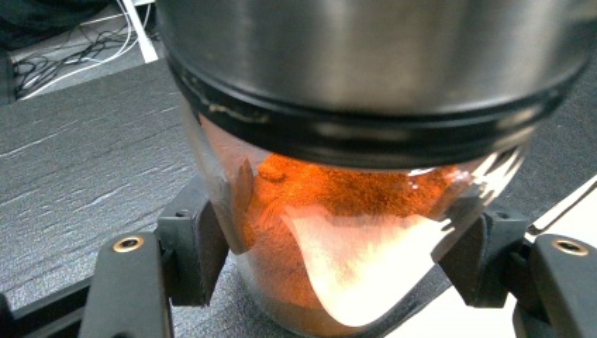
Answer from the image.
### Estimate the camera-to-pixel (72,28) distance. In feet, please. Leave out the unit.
6.3

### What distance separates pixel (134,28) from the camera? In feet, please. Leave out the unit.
6.4

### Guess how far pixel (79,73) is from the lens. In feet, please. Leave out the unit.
5.6

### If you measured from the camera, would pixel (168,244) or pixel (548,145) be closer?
pixel (168,244)

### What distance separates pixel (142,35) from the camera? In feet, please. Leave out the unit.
6.0

